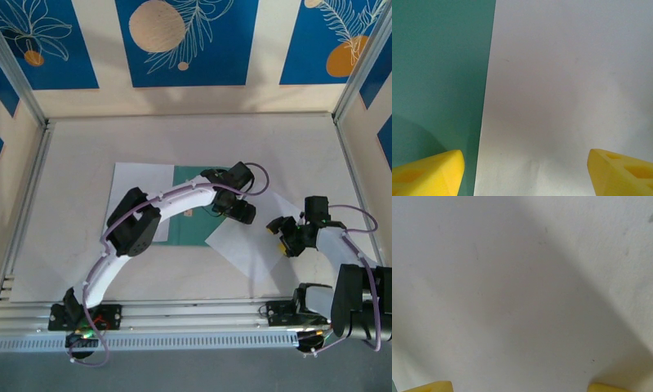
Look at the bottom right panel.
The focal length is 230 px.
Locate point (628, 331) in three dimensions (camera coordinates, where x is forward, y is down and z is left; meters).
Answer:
(0.070, 0.012, -0.032)

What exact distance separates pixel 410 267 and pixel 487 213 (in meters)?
0.060

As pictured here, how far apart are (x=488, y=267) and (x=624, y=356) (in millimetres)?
58

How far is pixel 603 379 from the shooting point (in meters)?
0.082

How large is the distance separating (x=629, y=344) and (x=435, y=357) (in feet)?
0.390

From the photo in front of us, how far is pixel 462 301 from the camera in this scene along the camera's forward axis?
0.106m

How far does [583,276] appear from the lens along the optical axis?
0.070 metres

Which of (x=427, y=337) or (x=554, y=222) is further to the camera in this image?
(x=427, y=337)

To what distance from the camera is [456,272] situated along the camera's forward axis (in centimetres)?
9.9

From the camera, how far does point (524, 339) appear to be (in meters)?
0.095

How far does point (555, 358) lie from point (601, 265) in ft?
0.139

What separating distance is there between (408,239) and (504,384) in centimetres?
8.6

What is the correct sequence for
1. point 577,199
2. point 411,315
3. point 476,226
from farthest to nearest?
point 411,315 → point 476,226 → point 577,199

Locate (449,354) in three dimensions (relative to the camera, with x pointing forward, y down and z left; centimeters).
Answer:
(13.2, 3.6, 4.3)

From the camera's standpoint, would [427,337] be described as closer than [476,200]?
No

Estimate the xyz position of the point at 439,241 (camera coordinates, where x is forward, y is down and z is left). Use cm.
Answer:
(9.7, -2.2, 3.5)

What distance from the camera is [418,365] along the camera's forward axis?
163 millimetres

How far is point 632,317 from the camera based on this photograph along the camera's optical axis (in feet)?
0.220

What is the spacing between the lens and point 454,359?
13.2 cm

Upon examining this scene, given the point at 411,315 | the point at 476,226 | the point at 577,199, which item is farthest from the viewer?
the point at 411,315

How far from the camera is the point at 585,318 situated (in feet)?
0.248

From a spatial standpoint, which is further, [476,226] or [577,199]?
[476,226]

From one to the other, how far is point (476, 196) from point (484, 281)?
31 mm
